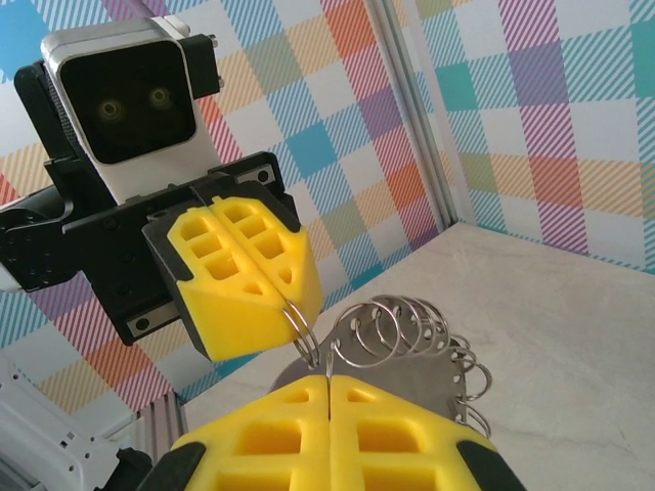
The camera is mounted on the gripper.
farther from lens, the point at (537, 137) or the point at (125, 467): the point at (537, 137)
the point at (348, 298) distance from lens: 33.2 in
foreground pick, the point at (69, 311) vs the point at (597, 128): the point at (597, 128)
